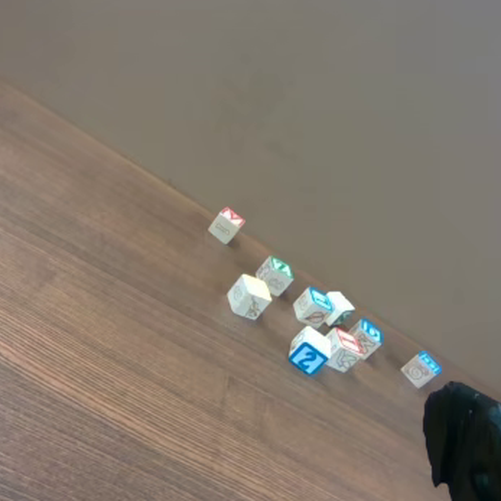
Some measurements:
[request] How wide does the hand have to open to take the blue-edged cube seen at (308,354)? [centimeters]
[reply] 4.1 centimeters
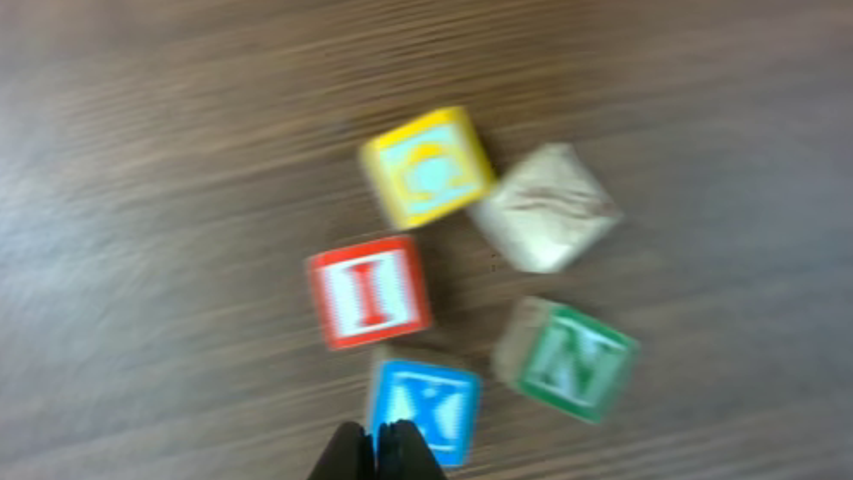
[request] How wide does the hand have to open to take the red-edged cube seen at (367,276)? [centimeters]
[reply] 3.3 centimeters
